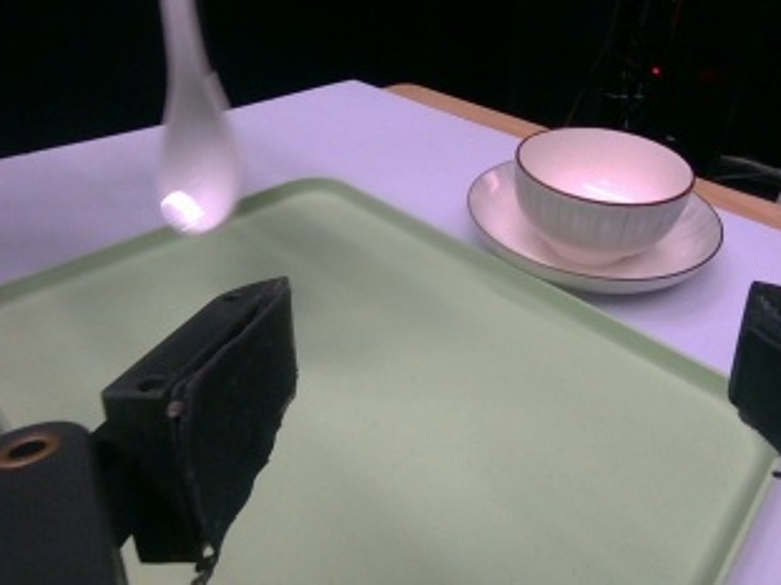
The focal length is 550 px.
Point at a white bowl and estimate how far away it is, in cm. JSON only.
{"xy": [606, 182], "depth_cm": 38.8}
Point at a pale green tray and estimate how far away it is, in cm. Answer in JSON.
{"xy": [513, 448], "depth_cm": 25.3}
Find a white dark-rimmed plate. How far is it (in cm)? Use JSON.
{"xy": [669, 264], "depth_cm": 35.8}
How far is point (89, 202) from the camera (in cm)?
41.6
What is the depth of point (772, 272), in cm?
38.8
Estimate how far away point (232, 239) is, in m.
0.38
